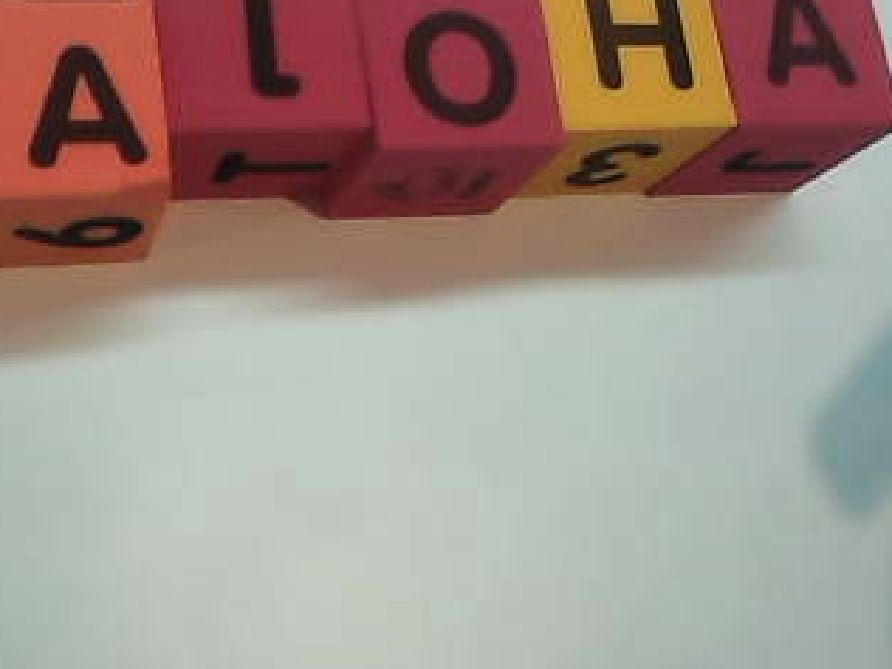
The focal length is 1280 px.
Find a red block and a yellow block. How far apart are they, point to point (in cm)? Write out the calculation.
Red block: pixel (266, 103), depth ≈ 30.9 cm
Yellow block: pixel (630, 18), depth ≈ 34.0 cm
Difference in the image plane ≈ 10.0 cm
Depth difference = 34.0 - 30.9 = 3.1 cm
Distance = sqrt(difference in the image plane^2 + depth difference^2) = sqrt(10.0^2 + 3.1^2) = 10.5 cm
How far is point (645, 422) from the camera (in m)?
0.360
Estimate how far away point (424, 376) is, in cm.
35.0
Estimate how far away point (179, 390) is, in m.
0.334
